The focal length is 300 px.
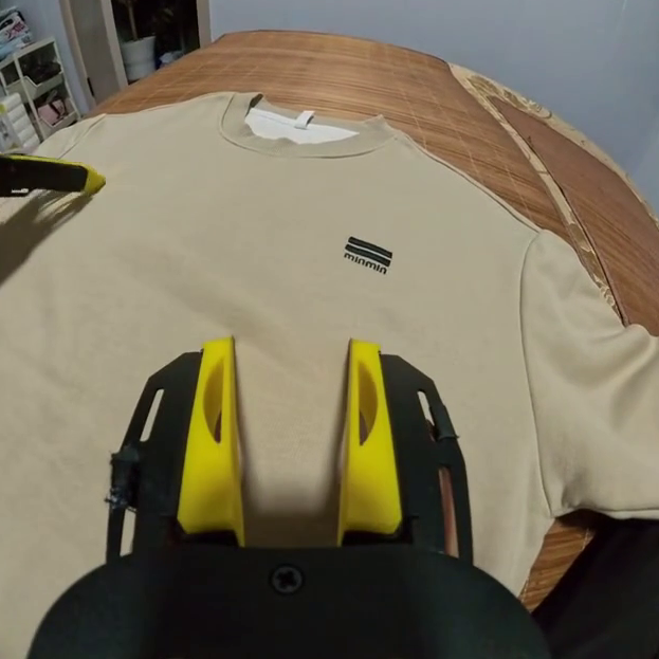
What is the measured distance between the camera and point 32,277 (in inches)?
6.81

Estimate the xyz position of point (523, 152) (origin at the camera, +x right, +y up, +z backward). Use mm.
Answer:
(373, 338, -452)

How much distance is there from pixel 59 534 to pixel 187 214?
10.11 inches

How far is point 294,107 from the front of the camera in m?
0.38

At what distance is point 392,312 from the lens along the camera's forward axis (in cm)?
20.6

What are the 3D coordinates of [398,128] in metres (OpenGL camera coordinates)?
(0.106, 0.293, -0.381)

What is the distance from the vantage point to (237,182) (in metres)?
0.26

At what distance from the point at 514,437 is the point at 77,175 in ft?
1.40

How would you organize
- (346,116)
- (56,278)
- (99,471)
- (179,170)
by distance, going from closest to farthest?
(99,471), (56,278), (179,170), (346,116)

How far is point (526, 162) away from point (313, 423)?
0.57 meters

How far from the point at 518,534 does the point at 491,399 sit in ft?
0.30

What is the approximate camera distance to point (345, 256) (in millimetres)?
226

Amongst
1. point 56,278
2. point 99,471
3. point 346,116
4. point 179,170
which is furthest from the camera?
point 346,116

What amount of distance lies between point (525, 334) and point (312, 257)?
6.93 inches

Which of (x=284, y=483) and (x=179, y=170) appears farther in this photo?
(x=179, y=170)

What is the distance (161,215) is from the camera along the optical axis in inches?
8.84

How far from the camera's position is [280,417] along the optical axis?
159 mm

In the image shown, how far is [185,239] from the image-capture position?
214 mm

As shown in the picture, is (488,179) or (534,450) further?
(488,179)

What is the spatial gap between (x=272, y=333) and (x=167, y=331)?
69 mm

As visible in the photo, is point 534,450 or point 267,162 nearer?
point 534,450

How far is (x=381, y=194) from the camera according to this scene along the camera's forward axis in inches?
10.77

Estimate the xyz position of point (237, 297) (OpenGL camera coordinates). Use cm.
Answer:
(-6.2, 2.2, -19.4)
